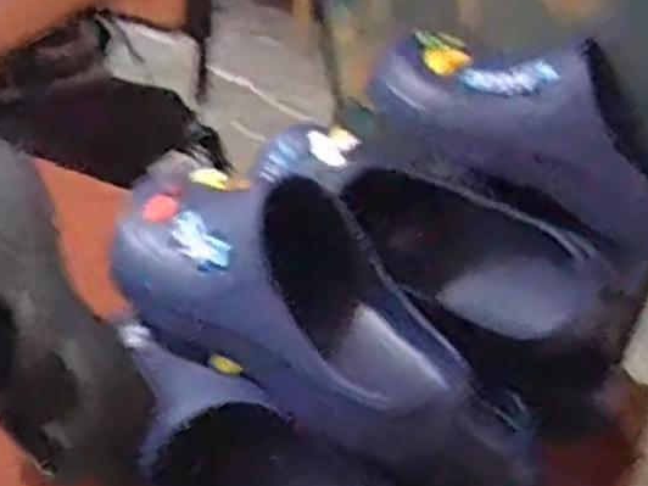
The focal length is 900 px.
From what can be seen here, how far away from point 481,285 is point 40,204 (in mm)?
314

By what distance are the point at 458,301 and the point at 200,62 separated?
92.4cm

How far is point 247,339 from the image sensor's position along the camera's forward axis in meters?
0.549

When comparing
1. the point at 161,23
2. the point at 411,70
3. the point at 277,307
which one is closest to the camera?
the point at 277,307

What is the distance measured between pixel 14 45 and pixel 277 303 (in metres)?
0.769

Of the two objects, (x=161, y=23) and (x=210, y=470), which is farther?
(x=161, y=23)

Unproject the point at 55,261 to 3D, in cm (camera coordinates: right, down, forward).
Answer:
(-17.4, 1.2, 59.3)

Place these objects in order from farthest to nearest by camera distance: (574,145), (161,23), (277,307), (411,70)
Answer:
(161,23)
(411,70)
(574,145)
(277,307)

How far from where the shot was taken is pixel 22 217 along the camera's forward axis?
2.004 ft

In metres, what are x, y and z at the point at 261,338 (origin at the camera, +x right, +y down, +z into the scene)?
(-0.037, 0.057, 0.543)

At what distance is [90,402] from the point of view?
0.554m

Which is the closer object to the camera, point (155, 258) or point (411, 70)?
point (155, 258)

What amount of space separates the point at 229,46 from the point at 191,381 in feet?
6.710

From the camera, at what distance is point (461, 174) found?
0.647 m

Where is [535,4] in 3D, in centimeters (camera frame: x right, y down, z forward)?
(16.4, -18.4, 70.3)

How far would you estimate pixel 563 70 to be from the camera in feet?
2.041

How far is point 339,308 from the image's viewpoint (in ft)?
1.784

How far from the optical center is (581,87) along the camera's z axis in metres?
0.613

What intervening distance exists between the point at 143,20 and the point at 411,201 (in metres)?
0.871

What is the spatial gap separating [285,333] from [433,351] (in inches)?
3.54

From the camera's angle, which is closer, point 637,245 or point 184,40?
point 637,245

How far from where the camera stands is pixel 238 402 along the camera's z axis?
551mm

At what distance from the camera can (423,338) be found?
0.545 m
